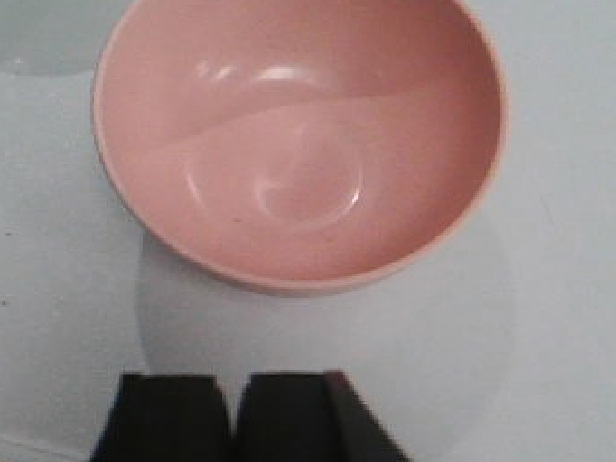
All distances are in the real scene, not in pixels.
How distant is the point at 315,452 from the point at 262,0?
0.877ft

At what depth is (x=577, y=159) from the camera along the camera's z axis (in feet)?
1.152

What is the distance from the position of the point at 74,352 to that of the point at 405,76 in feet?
0.510

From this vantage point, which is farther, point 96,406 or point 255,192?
point 255,192

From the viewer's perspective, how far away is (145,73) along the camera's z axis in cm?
31.6

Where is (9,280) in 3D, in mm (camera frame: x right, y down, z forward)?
(-109, 18, 317)

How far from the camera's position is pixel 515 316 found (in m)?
0.326

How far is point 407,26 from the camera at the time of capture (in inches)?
13.02

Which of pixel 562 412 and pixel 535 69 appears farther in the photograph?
pixel 535 69

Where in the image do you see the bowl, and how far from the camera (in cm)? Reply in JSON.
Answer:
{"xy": [298, 112], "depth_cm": 34.0}

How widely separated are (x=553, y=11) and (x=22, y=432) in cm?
26.7

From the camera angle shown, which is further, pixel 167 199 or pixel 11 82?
pixel 11 82

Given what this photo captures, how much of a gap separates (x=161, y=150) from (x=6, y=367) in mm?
94

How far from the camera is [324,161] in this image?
0.333 metres

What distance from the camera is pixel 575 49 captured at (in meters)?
0.371

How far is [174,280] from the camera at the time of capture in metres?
0.323

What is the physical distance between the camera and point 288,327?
0.319m

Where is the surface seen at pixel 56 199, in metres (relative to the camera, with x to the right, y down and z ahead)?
(-0.095, -0.012, 0.331)
